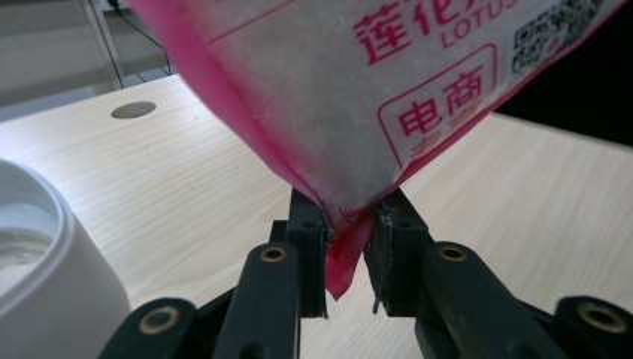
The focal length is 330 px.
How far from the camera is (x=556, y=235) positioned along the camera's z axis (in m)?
0.20

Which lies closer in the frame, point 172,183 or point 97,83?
point 172,183

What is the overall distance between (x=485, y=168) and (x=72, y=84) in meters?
1.57

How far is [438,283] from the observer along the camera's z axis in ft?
0.21

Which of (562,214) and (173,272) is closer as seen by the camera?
(173,272)

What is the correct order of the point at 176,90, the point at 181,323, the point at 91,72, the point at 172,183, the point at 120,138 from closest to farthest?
1. the point at 181,323
2. the point at 172,183
3. the point at 120,138
4. the point at 176,90
5. the point at 91,72

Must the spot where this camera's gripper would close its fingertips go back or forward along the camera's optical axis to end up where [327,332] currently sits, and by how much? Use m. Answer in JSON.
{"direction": "forward", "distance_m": 0.042}

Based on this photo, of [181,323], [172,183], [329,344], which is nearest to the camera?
[181,323]

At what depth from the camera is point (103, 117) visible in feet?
1.17

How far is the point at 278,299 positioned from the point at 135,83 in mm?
1663

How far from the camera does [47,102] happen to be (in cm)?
127.1

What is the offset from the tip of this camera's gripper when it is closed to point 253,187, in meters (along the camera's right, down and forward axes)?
(-0.058, -0.001, 0.133)

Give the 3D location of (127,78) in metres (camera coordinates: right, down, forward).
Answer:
(-0.829, -0.443, 1.412)

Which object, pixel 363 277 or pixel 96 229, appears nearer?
pixel 363 277

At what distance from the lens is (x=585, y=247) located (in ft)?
0.64

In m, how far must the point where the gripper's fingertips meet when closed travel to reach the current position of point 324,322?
0.08

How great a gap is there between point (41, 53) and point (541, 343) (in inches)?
63.95

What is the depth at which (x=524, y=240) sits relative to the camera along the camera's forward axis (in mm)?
200

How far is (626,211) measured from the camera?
218 millimetres

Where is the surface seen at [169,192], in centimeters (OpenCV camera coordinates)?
(-11.2, 0.9, 24.6)

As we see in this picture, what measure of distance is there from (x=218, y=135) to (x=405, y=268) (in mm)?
275

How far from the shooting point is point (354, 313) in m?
0.16

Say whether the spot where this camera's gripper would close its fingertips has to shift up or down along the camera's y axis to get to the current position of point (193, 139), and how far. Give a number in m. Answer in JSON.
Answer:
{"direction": "up", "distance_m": 0.046}

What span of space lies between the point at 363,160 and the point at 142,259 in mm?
173

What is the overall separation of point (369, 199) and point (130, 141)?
0.30 m

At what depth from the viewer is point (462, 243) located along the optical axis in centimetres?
19.9

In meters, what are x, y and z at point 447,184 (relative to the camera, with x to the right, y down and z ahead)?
(0.099, 0.004, 0.245)
